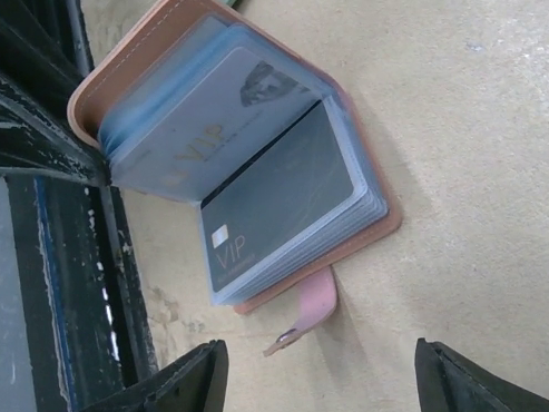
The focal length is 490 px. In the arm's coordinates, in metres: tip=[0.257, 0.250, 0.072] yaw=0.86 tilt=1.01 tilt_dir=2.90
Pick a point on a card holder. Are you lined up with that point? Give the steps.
Card holder: pixel (170, 50)
Where the gripper would land if lowered straight down: (410, 316)
Gap right in the picture: about -0.051 m
Gap up in the picture: about 0.095 m
Picture right, in the arm's axes = (cos(yaw), sin(yaw)) = (cos(0.86), sin(0.86)) = (0.652, 0.758)
Picture up, in the arm's axes = (-sin(yaw), cos(yaw)) = (-0.758, 0.652)
Move = gap right * picture right + gap up * picture up = -0.051 * (0.652, 0.758) + 0.095 * (-0.758, 0.652) = (-0.105, 0.023) m
Goal = tip + move = (0.257, 0.250) + (-0.105, 0.023) = (0.152, 0.273) m
Distance to move = sqrt((-0.105)^2 + 0.023^2) = 0.107 m
Lined up (within 0.02 m)? 0.107 >= 0.02, so no
